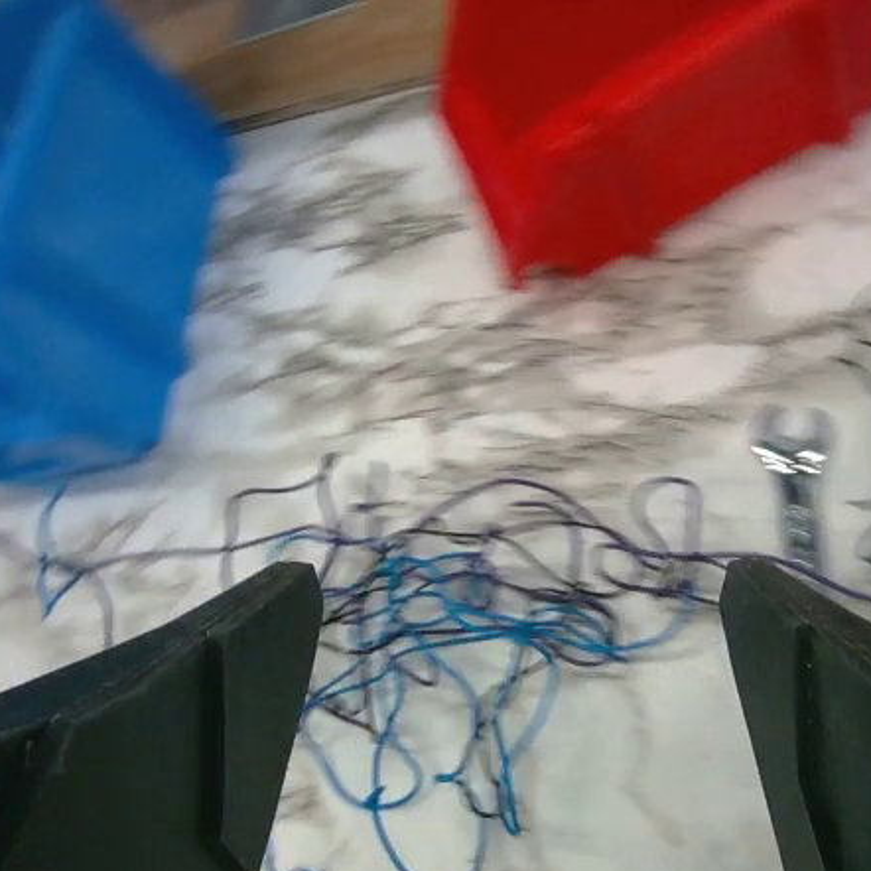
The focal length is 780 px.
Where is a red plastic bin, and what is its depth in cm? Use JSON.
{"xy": [605, 117], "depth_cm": 25.5}
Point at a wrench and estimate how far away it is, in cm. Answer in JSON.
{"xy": [797, 462], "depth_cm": 27.1}
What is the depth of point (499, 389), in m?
0.331
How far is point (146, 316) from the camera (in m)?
0.388
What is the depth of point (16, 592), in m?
0.402
